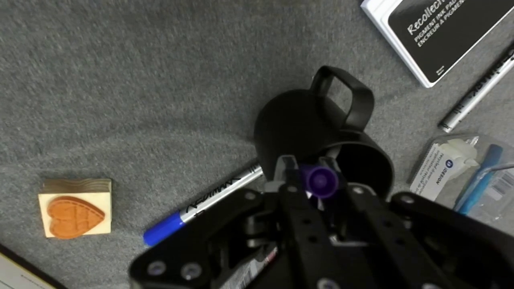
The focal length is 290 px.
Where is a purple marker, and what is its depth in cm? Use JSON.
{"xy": [322, 181], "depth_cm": 15.1}
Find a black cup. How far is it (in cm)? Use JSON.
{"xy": [295, 121], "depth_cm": 22.0}
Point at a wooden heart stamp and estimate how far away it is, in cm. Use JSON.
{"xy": [76, 214], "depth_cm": 25.4}
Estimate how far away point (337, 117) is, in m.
0.216
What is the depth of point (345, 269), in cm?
8.4
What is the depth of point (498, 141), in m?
0.374
